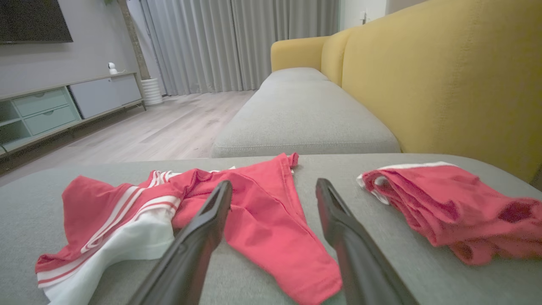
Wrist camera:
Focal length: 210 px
**what depth is the yellow backrest at (445, 84) at
Give it in m.**
Approximately 0.44 meters.

**What depth would a depth sensor at the camera report for point (136, 140), in m?**
Approximately 1.77 meters.

**Where along the depth axis is point (376, 201), counting from the camera, in m?**
Approximately 0.27 meters.

